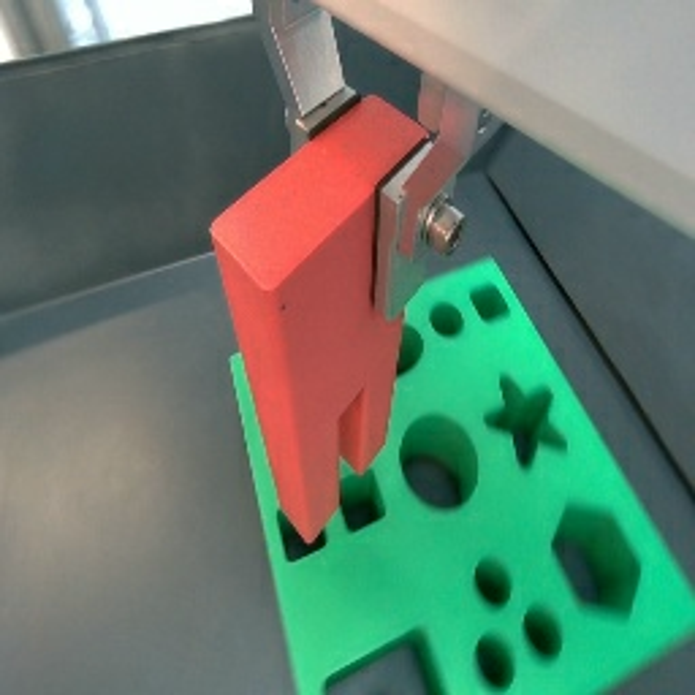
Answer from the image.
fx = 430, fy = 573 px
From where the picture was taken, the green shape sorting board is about 0.258 m away.
